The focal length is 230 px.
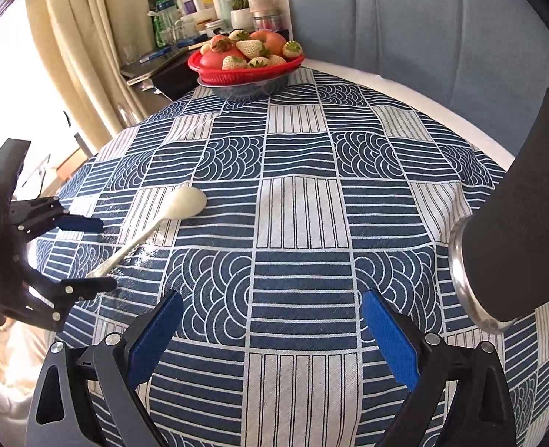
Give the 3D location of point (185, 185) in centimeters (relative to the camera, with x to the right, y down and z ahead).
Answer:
(-9.1, -3.9, 22.0)

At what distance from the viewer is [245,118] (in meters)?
0.282

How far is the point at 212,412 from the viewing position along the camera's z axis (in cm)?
10.8

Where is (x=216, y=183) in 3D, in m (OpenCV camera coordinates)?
(-0.057, -0.040, 0.219)

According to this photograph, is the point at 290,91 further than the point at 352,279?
Yes

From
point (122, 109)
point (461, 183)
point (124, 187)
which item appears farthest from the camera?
point (122, 109)

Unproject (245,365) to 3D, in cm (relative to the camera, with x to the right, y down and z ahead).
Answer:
(-1.8, 9.3, 12.7)

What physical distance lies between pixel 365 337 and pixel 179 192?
20.0 cm

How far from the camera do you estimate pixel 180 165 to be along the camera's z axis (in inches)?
9.50

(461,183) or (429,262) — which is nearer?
(429,262)

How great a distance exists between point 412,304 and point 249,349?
0.387ft

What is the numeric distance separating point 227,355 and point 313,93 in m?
0.353

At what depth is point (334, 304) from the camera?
145 mm

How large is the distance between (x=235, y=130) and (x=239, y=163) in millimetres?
65

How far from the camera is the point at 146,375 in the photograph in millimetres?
63

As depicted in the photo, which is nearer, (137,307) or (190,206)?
(137,307)

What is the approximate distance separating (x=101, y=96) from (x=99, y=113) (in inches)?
2.98

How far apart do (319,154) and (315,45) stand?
0.378 metres

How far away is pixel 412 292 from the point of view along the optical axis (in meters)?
0.140

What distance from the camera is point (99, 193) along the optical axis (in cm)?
24.1

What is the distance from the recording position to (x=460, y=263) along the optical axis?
0.450 ft

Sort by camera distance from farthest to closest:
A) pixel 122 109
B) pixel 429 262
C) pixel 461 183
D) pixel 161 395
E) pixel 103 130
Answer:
pixel 103 130 → pixel 122 109 → pixel 461 183 → pixel 429 262 → pixel 161 395

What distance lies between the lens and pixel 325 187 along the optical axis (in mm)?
201
